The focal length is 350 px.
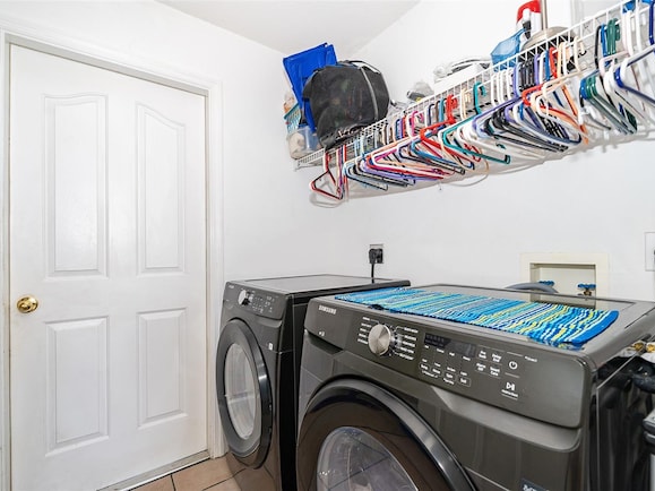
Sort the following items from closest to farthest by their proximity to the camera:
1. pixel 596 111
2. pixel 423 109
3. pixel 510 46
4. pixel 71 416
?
pixel 596 111
pixel 510 46
pixel 423 109
pixel 71 416

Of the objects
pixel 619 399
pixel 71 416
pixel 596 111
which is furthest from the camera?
pixel 71 416

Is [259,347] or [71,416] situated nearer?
[259,347]

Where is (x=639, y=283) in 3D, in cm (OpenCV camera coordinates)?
(95, 12, 104)

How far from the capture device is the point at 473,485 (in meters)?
0.56

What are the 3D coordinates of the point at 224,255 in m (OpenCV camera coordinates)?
(-0.56, 0.05, 1.91)

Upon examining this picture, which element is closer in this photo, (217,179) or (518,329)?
(518,329)

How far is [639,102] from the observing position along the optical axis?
882mm

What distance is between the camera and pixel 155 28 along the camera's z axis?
1.74 meters

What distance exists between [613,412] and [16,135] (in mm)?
2140

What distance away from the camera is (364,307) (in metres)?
0.90

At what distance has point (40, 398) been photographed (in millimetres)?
1530

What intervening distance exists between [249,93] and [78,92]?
82 cm

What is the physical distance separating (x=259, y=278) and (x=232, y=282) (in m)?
0.28

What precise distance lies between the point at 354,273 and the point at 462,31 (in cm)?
134

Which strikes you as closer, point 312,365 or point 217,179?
point 312,365

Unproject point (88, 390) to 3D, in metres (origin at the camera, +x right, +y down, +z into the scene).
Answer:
(-1.10, 0.67, 1.63)

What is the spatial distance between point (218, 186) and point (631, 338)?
1.78 meters

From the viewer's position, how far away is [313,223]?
225cm

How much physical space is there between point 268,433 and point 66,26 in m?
1.88

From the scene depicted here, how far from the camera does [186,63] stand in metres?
1.83

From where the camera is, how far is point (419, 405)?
0.64 metres

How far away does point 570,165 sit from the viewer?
118 centimetres
